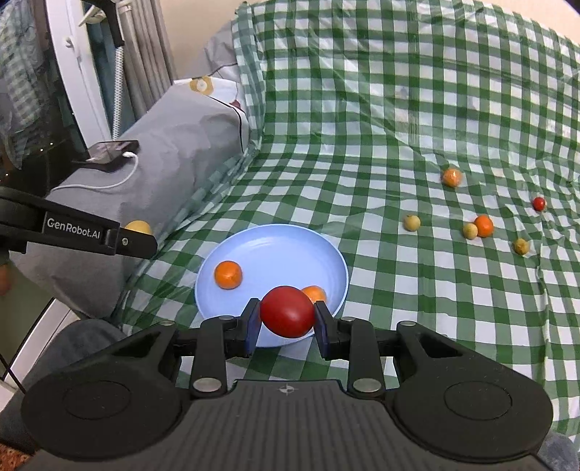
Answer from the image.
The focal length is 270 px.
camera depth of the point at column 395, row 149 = 547 mm
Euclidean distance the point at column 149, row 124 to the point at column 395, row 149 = 524 mm
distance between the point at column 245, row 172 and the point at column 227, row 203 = 117 mm
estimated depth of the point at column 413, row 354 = 69 mm
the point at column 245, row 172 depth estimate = 585 mm
